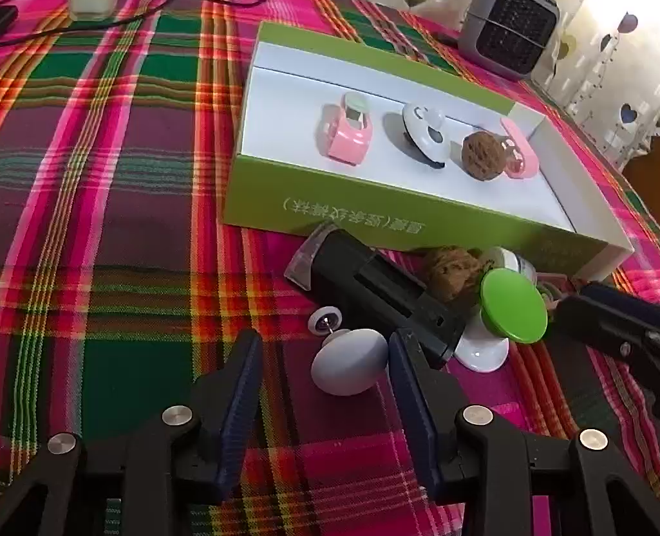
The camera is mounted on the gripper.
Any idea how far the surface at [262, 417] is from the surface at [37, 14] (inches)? 14.3 in
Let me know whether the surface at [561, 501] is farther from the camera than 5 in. no
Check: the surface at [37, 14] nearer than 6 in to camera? no
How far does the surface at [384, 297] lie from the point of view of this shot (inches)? 5.3 in
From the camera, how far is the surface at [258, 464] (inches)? 4.3 in
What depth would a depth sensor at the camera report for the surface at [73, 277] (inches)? 4.7 in
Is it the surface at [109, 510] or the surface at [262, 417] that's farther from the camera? the surface at [262, 417]
